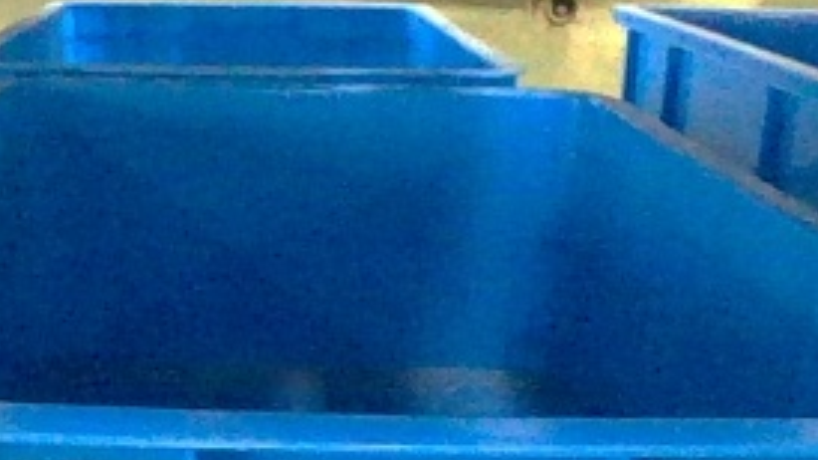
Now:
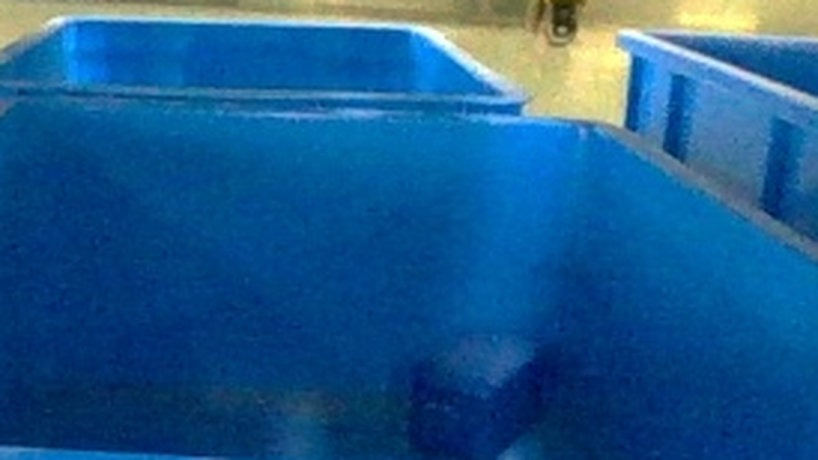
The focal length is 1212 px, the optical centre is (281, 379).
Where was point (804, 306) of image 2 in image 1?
[793, 265]
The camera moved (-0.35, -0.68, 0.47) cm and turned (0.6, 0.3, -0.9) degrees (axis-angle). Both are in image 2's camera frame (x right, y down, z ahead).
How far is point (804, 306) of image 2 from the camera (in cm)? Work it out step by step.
In image 1: (793, 265)
Lens distortion: small
Without the rotation = (793, 265) rotated by (-0.6, -0.3, 0.9) degrees = (787, 286)
Parallax in y = 286 − 306 = -20 px
Pixels from centre = 286 − 379 = -93 px
Depth = (focal length × move down − pixels from centre × move ahead) / parallax = (1212 × (-0.68) − (-93) × 0.47) / (-20) = (-824.16 − (-43.71)) / (-20) = -780.45 / (-20) = 39.0 cm
